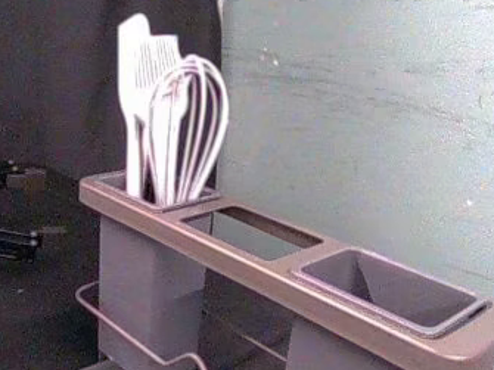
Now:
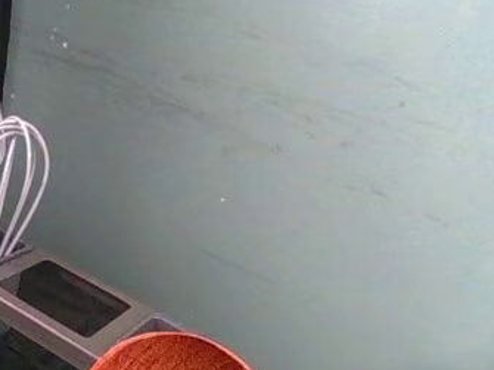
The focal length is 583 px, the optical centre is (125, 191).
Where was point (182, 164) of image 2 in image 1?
[415, 167]
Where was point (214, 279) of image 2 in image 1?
hidden
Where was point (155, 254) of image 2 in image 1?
hidden
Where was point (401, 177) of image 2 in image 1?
out of view
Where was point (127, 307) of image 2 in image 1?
[319, 241]
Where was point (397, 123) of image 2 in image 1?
out of view
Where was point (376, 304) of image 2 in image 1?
out of view
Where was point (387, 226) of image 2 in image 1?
out of view
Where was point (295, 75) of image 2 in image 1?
out of view
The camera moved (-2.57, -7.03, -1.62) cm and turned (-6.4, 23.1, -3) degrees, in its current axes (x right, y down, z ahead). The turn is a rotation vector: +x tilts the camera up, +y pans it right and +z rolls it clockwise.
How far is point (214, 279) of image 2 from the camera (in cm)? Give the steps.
In image 1: hidden, so can't triangulate
Depth ≈ 88.1 cm
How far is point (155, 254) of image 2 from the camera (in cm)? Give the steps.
In image 1: hidden, so can't triangulate
Depth ≈ 92.1 cm
